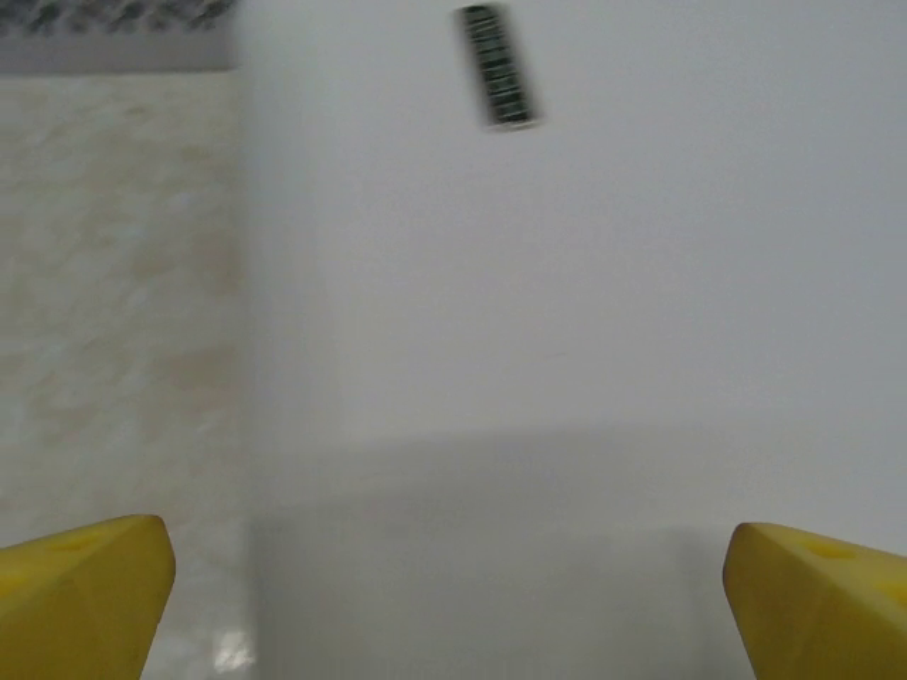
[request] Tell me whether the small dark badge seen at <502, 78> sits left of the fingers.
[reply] No
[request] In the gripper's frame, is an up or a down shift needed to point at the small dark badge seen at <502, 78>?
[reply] Go up.
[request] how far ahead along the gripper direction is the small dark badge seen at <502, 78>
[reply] About 12.2 centimeters along the axis.
